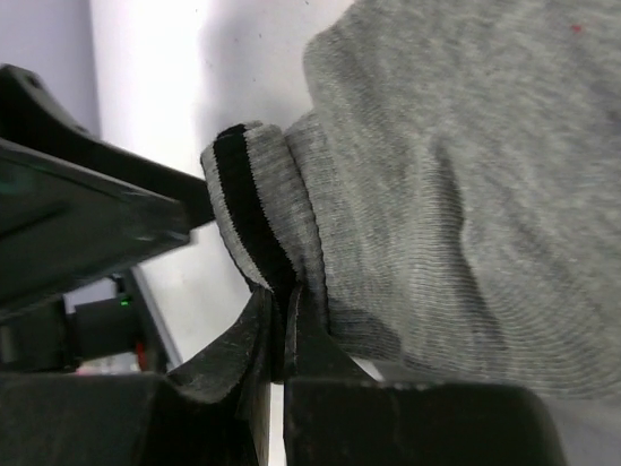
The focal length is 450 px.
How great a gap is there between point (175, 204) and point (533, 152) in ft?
0.32

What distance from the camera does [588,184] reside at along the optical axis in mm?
73

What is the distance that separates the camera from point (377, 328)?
0.12 metres

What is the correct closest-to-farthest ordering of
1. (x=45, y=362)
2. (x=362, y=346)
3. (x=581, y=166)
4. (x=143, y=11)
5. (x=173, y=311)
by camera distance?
(x=581, y=166) → (x=362, y=346) → (x=143, y=11) → (x=173, y=311) → (x=45, y=362)

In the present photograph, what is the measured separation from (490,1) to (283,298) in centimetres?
8.9

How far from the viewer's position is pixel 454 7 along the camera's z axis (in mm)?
90

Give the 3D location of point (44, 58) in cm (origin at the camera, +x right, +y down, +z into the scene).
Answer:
(-35.2, -23.2, 58.1)

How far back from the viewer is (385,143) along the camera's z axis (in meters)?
0.11

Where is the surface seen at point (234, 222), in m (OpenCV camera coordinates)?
(-0.023, -0.003, 0.134)

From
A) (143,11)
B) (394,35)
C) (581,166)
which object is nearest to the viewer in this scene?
(581,166)

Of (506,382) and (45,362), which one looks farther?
(45,362)

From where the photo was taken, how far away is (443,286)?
0.10 meters

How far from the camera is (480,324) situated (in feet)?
0.30

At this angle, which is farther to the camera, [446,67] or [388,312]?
[388,312]

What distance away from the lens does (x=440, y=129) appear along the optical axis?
95 mm

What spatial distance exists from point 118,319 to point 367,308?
40.3 cm

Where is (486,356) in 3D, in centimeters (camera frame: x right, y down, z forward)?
(3.6, 2.5, 9.0)

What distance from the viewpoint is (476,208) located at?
90mm

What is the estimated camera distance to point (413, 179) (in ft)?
0.34

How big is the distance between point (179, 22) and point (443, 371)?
0.760 feet

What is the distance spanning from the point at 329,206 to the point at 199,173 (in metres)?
0.14

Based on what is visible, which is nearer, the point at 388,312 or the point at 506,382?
the point at 506,382

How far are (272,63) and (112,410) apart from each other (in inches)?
5.87
